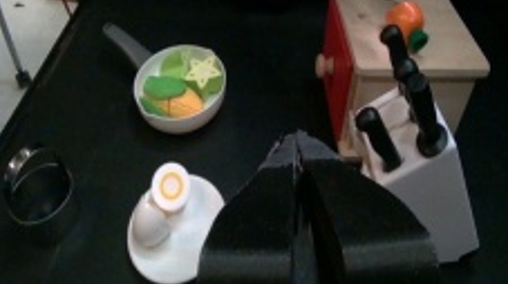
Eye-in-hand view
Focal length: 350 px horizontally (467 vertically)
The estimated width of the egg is 38 millimetres.
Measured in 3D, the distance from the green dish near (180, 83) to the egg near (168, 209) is 180 millimetres.
